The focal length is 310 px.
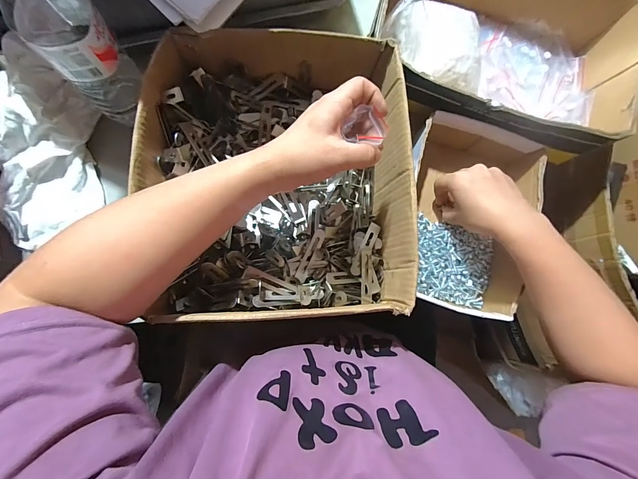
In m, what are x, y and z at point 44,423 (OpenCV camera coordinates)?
(-0.151, 0.101, 0.170)

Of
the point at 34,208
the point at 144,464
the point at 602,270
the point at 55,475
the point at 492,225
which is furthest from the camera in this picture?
the point at 602,270

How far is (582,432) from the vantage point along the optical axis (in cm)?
25.1

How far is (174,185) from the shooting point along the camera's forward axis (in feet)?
0.81

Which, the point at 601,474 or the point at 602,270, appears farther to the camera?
the point at 602,270

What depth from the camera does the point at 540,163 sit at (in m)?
0.40

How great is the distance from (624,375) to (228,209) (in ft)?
1.29

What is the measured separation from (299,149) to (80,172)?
0.33 meters

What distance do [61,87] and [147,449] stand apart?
42.4 cm

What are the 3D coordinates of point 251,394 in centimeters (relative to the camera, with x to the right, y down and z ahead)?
(-5.5, 12.7, 25.1)

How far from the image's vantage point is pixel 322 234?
38.6 centimetres

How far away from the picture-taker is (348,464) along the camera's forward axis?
0.22 meters

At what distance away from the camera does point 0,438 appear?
0.531 ft

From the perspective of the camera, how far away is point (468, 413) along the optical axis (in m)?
0.27

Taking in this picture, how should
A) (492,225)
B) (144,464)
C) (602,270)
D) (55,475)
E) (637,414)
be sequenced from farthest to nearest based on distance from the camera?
(602,270) > (492,225) > (637,414) > (144,464) > (55,475)

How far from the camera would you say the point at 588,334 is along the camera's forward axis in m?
0.30

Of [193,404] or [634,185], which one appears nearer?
[193,404]

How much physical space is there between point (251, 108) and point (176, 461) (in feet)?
1.23

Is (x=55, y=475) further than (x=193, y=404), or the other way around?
(x=193, y=404)

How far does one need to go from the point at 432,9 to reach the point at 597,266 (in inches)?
16.83

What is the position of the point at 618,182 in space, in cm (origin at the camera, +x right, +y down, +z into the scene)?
(43.1, -8.2, 44.0)

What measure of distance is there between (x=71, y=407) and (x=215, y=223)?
0.15 meters

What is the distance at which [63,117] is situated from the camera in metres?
0.39
